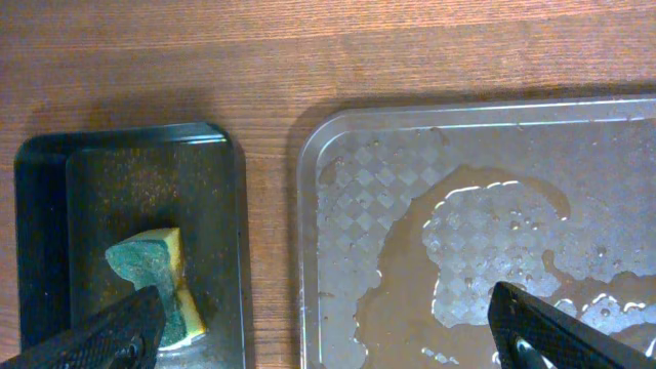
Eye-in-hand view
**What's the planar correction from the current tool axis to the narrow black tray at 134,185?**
left by 6.9 inches, down by 2.3 inches

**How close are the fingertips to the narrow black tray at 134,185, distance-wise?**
roughly 10.7 inches

